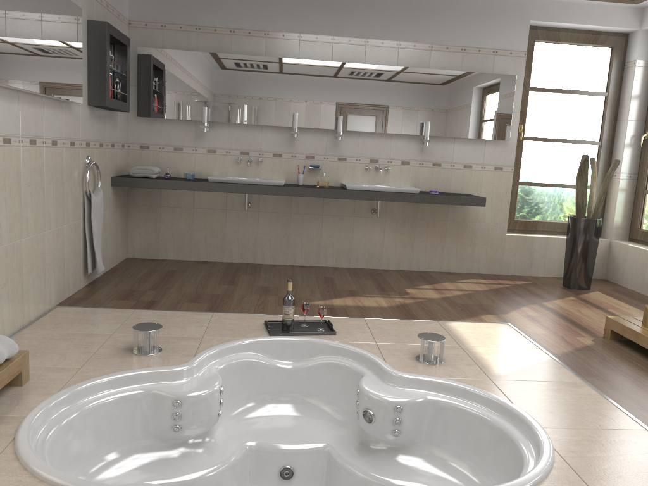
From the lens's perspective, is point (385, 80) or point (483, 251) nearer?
point (385, 80)

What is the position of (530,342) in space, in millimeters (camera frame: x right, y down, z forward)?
(1278, 612, 3470)

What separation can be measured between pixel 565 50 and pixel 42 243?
491cm

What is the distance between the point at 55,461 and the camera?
2.19 metres

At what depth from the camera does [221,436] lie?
285cm

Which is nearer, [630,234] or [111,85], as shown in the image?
[111,85]

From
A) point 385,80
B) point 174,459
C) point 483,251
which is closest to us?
point 174,459

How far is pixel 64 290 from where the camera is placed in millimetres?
3762

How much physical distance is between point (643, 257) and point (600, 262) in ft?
1.83

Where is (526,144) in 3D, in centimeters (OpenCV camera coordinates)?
(201, -98, 557)

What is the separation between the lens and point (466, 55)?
5.20 metres

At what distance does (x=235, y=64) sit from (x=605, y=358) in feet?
12.3

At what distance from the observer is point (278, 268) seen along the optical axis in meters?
5.20

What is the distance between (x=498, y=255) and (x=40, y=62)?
425 cm

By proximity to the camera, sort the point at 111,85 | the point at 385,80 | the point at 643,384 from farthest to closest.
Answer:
the point at 385,80 → the point at 111,85 → the point at 643,384

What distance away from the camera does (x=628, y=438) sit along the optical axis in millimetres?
2279

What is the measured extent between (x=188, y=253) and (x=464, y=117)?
2.88 meters

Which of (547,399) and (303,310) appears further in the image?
(303,310)

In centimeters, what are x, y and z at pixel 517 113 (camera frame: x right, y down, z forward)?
(183, -123, 533)

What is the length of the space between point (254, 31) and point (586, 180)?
3.24 m

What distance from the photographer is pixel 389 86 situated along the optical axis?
5.12m

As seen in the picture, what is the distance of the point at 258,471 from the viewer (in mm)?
2833

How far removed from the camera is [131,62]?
5.00m
